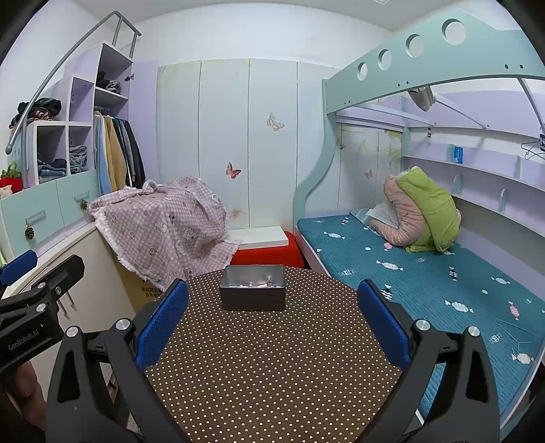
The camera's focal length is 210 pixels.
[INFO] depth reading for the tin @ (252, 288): 16.5 in
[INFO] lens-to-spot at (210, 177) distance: 63.3 in
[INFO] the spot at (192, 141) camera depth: 58.7 in
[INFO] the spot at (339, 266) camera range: 43.7 in
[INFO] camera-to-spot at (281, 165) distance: 65.6 in
